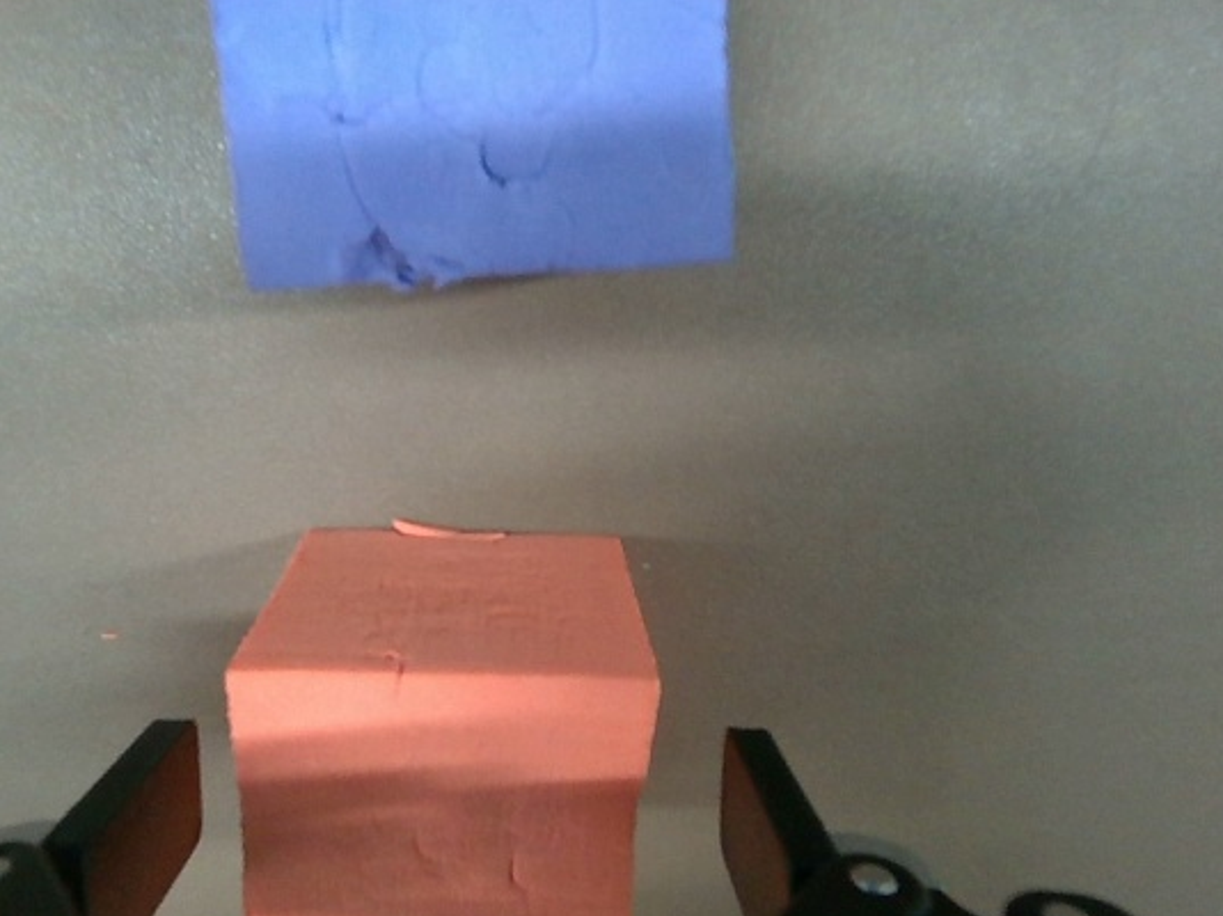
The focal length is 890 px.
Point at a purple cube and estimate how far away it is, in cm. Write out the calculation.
Pixel: (466, 79)
Edge pixels: (221, 87), (729, 87)
Span in pixels = 729 - 221 = 508 px
Real span ≈ 5.9 cm
Distance from the camera = focal length · real span / span in pixels = 890 · 5.9 / 508 = 10.3 cm
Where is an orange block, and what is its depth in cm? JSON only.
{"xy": [443, 754], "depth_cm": 12.4}
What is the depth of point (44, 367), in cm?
16.8
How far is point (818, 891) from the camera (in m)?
0.103
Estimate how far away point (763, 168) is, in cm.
16.4
